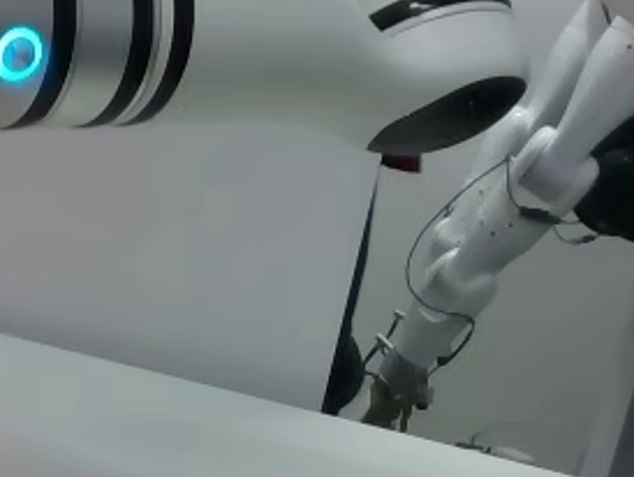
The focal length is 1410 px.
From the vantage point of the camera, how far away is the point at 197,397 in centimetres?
77.4

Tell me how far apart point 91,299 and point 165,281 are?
46mm

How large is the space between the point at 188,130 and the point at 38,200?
98mm

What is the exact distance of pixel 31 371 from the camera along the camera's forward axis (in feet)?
2.449

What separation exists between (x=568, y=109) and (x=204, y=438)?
126.3cm

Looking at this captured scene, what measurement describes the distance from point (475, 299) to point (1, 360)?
4.102ft

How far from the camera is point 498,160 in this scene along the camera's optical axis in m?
2.003

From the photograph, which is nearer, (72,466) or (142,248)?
(72,466)

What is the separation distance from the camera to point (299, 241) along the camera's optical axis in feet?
2.670

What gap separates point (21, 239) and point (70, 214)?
33mm

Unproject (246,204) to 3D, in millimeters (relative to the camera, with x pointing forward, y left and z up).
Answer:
(811, 40, 19)

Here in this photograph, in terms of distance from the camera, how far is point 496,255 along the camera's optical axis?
191.8cm

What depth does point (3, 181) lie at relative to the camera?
81.3 cm

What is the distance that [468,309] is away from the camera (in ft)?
6.405

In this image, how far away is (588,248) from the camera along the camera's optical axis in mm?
2538

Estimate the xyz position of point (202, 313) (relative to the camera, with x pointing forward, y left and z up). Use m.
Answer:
(0.823, 0.067, -0.044)

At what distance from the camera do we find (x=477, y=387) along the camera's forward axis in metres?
2.620

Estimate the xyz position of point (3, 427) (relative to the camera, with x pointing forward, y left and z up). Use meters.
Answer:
(0.657, 0.149, -0.090)

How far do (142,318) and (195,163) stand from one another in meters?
0.098
